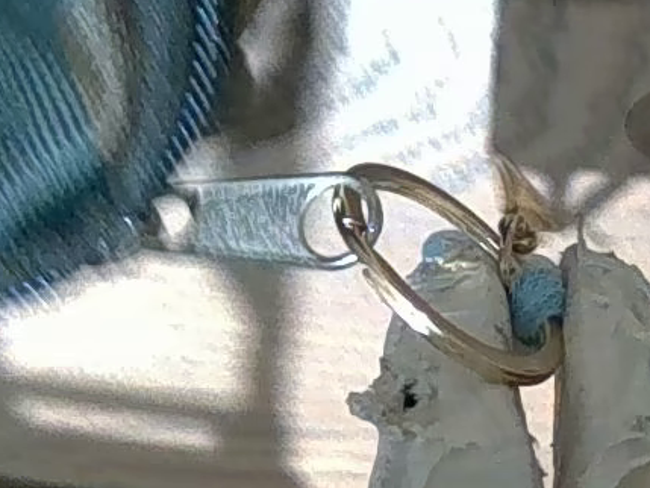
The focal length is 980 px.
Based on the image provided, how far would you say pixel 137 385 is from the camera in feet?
1.15

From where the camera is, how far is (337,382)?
0.33 m

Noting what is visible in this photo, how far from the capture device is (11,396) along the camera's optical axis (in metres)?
0.36

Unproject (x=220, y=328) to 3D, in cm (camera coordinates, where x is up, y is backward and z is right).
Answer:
(-2.9, -33.2, -3.4)

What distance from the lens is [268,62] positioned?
28.7cm

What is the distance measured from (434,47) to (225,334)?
0.12 meters

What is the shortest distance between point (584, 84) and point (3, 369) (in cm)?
22.3

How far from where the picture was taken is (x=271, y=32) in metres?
0.28

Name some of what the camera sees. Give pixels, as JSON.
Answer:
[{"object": "zip ring", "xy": [440, 270]}]

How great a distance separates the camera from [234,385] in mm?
342

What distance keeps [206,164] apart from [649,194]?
0.13 meters

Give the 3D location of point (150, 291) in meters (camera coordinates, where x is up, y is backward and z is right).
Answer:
(-0.017, -0.331, -0.056)

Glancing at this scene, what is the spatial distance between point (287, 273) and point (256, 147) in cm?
4.2

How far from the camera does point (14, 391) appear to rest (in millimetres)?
363

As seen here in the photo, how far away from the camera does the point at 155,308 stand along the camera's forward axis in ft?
1.09
